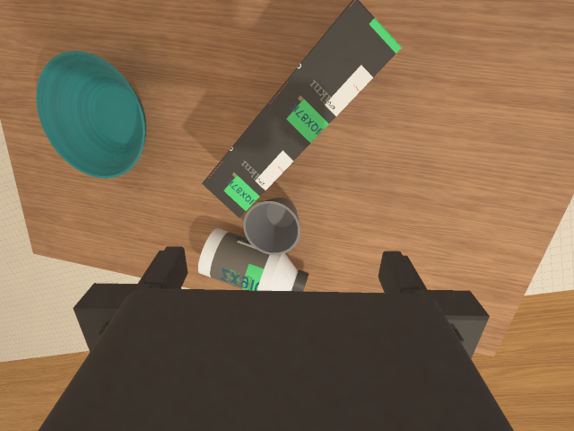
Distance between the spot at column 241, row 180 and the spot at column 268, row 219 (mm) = 125
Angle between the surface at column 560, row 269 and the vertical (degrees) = 90
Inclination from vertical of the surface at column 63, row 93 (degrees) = 33
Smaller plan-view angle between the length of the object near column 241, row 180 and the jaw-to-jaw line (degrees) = 49
